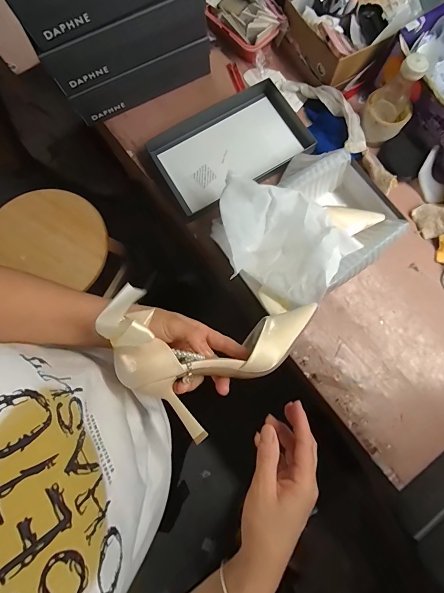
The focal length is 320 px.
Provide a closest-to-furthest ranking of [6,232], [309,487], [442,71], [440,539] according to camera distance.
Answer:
[309,487], [440,539], [442,71], [6,232]

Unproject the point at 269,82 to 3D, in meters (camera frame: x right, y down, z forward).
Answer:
(0.103, -0.460, 0.627)

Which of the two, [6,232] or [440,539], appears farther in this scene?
[6,232]

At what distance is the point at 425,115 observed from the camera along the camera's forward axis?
0.56 meters

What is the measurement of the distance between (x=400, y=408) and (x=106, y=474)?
507 millimetres

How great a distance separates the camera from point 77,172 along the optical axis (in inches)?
46.86

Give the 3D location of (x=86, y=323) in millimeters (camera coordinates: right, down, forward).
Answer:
(-158, 27, 403)

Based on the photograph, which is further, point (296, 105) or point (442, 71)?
point (296, 105)

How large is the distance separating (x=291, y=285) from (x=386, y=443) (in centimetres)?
33.2

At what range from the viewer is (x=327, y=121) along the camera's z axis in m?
0.61

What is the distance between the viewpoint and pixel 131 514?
0.34 meters

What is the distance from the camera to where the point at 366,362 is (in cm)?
60.2

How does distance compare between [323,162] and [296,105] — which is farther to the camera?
[296,105]

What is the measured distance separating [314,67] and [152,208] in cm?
60.1

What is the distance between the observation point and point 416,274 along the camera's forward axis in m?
0.61

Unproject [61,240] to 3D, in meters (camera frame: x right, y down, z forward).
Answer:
(-0.387, -0.146, 0.806)

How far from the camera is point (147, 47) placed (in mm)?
551

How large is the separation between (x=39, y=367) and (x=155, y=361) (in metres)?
0.11

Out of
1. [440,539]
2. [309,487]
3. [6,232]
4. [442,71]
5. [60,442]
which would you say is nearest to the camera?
[60,442]

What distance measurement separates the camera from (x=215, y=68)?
660 millimetres

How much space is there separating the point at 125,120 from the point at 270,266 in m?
0.47

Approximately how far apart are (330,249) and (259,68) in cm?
47.5

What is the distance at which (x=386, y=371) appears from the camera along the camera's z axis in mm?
598
